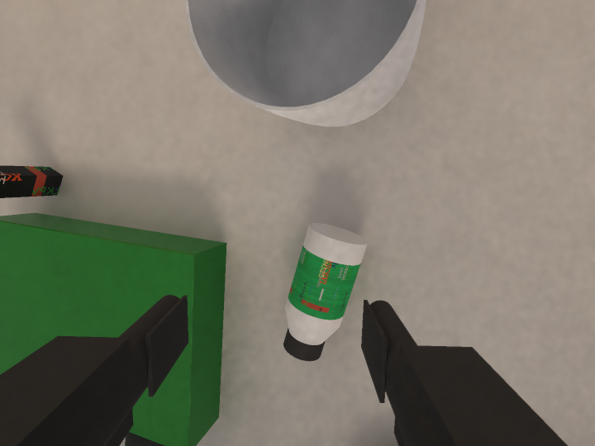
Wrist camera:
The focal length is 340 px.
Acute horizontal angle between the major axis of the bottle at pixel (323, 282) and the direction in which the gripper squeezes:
75 degrees
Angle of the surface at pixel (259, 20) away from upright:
5 degrees
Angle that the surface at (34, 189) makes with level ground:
90 degrees
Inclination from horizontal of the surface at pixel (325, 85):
0 degrees
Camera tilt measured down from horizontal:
70 degrees
